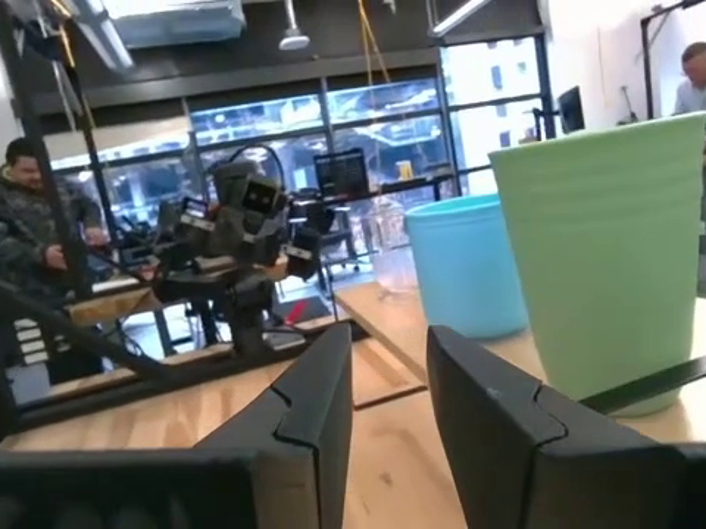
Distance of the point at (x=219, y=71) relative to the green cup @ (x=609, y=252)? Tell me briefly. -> I get 16.2 feet.
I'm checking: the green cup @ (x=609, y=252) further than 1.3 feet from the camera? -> no
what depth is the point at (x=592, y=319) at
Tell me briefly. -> It's 0.6 feet away.
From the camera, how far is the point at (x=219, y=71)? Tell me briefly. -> That's 15.0 feet.
